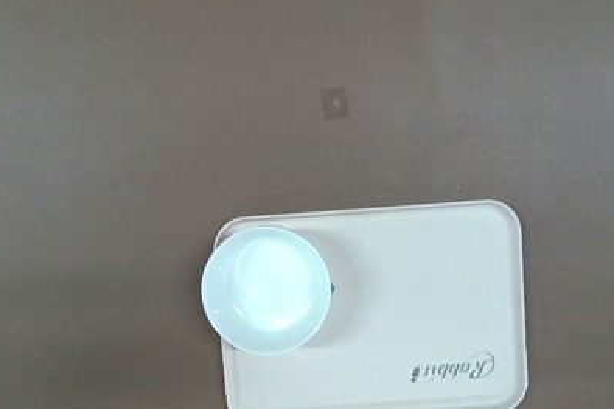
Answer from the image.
Would a person carrying the white cup over to the tray at pixel <420, 341> have to move it toward the right or the left side of the photo?
right
Is the white cup narrow enough for the fingers, given they open to 60 millimetres? (yes/no)
no
